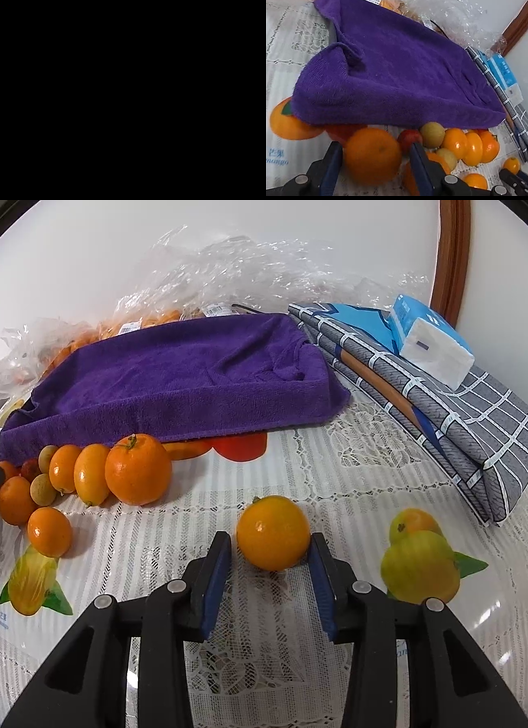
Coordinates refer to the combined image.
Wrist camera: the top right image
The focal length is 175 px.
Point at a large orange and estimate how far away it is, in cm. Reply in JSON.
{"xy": [373, 156], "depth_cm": 10.3}
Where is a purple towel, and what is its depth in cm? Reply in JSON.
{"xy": [396, 75], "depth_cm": 21.6}
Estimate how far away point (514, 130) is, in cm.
30.7
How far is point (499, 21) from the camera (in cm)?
53.7
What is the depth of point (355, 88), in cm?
12.4
